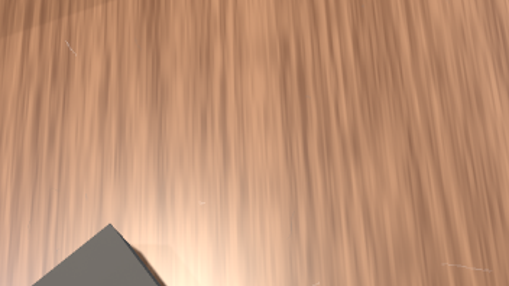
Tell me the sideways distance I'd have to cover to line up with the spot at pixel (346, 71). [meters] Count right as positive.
0.048
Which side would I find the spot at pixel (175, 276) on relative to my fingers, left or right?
left
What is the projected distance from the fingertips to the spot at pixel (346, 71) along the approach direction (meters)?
0.284
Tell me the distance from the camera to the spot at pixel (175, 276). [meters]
0.398
